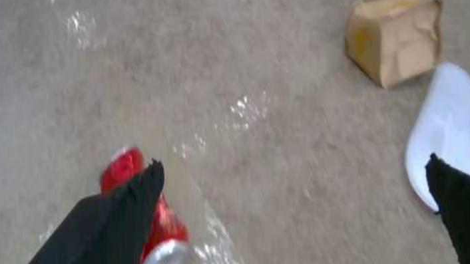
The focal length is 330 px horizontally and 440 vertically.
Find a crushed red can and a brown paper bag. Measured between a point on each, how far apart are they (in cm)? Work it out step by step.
Crushed red can: pixel (168, 226), depth ≈ 32.7 cm
Brown paper bag: pixel (395, 34), depth ≈ 52.2 cm
Offset across the image ≈ 36.9 cm
Depth offset = 52.2 - 32.7 = 19.5 cm
Distance = sqrt(offset across the image^2 + depth offset^2) = sqrt(36.9^2 + 19.5^2) = 41.7 cm
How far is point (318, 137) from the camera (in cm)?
47.6
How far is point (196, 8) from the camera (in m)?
0.55
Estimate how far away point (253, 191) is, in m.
0.42
